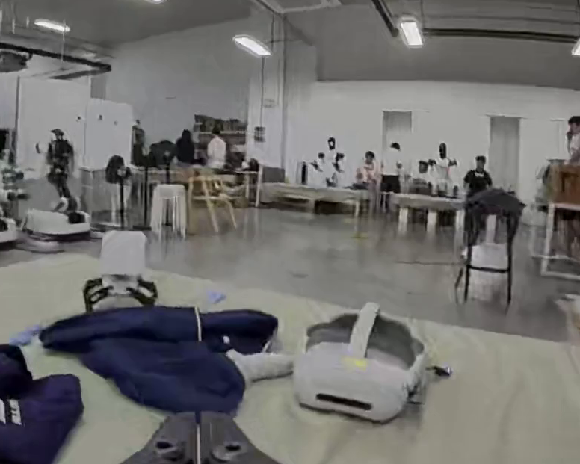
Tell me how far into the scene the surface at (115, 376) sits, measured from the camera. It's about 56 cm away.
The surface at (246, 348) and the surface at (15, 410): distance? ~44 cm
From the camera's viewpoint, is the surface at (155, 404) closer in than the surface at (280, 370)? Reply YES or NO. YES
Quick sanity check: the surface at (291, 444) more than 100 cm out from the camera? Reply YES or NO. NO
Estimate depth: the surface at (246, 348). About 78 cm from the camera.
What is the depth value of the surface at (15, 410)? 41 cm from the camera.
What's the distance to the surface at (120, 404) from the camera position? Close to 53 cm.
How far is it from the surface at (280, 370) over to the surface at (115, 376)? About 26 cm apart.
